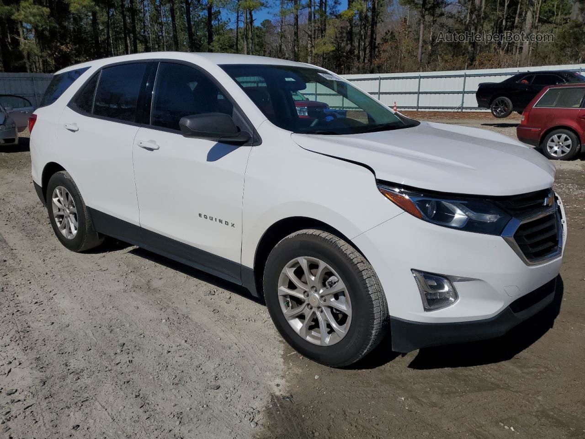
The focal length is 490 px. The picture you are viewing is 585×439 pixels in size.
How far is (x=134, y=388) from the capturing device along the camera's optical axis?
2.79 m

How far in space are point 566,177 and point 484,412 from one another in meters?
7.24

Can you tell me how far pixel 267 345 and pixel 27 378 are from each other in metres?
1.45

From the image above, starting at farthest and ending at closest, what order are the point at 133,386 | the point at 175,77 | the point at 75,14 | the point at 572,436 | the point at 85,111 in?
1. the point at 75,14
2. the point at 85,111
3. the point at 175,77
4. the point at 133,386
5. the point at 572,436

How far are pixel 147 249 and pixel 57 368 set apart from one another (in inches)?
50.7

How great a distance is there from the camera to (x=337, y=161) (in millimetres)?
2721

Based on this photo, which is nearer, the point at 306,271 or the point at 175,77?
the point at 306,271

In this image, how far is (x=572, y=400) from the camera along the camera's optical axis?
104 inches

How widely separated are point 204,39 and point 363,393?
68609 millimetres

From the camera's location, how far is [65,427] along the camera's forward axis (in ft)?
8.14

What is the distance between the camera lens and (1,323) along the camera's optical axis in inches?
138

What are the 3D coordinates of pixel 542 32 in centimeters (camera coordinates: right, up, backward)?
(2225, 1660, -4341)

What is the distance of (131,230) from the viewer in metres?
4.09

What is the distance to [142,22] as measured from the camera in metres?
64.0

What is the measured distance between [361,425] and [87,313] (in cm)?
228

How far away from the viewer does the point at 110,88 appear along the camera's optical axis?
14.0ft

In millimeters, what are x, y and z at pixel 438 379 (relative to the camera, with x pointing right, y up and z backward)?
(859, -945, -2881)

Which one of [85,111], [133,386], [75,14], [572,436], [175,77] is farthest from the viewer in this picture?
[75,14]

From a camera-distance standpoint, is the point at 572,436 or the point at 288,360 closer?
the point at 572,436

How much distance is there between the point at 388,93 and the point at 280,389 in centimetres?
2649

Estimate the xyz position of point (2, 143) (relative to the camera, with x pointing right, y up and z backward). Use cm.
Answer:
(-734, 193, -1238)

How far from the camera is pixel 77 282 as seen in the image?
4242 millimetres
